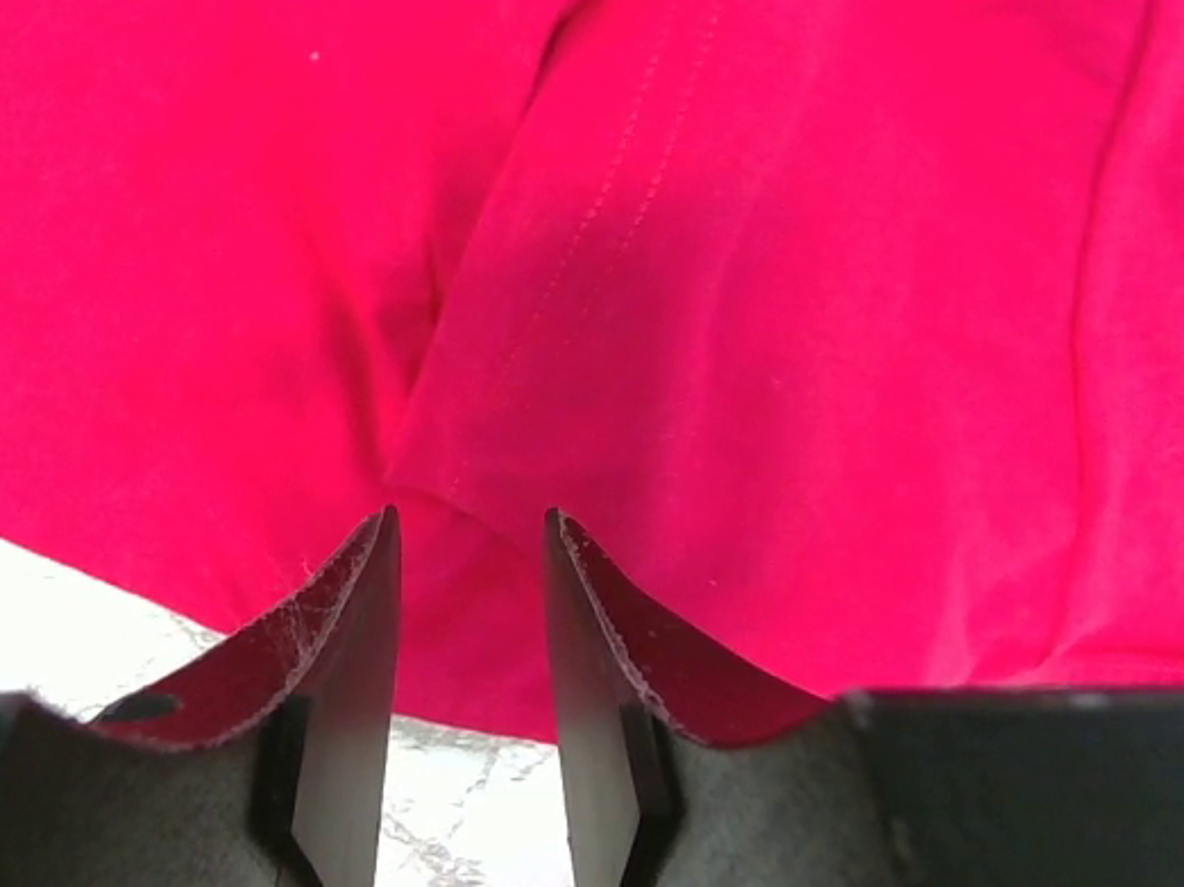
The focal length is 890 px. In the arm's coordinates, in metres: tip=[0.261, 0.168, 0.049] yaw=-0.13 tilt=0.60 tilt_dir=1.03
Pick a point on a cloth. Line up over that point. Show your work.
Cloth: pixel (230, 103)
Where the gripper would land: (435, 489)
Gap right in the image ≈ -0.033 m
Gap up in the image ≈ 0.071 m
Image right, in the arm's axes = (cos(yaw), sin(yaw)) = (cos(-0.13), sin(-0.13)) = (0.992, -0.130)
Image up, in the arm's axes = (-sin(yaw), cos(yaw)) = (0.130, 0.992)
Move = gap right · image right + gap up · image up = -0.033 · (0.992, -0.130) + 0.071 · (0.130, 0.992) = (-0.024, 0.075) m
New position = tip + move = (0.261, 0.168) + (-0.024, 0.075) = (0.237, 0.243) m
Distance to move = √((-0.024)² + 0.075²) = 0.079 m
Lined up already (within 0.02 m)? 0.079 ≥ 0.02, so no
